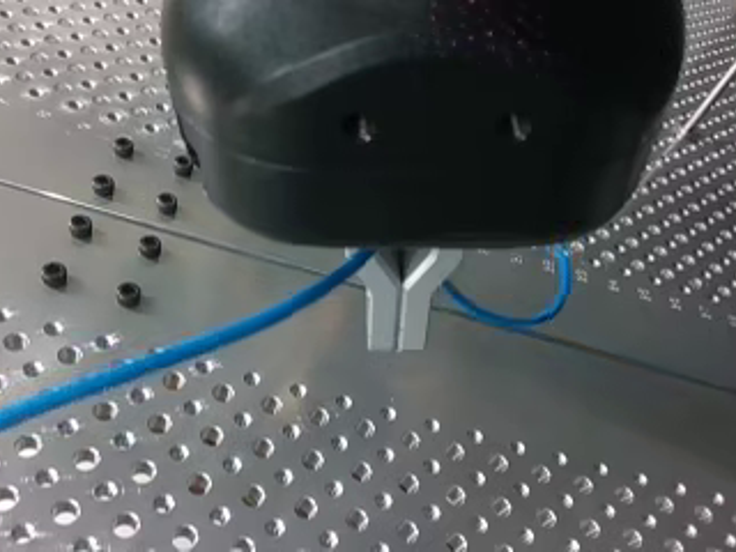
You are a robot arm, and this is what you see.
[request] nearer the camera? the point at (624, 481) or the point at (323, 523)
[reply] The point at (323, 523)
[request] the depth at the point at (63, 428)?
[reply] 9.7 in
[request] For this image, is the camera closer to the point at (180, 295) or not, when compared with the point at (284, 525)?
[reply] Nope
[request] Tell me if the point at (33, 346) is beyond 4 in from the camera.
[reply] Yep
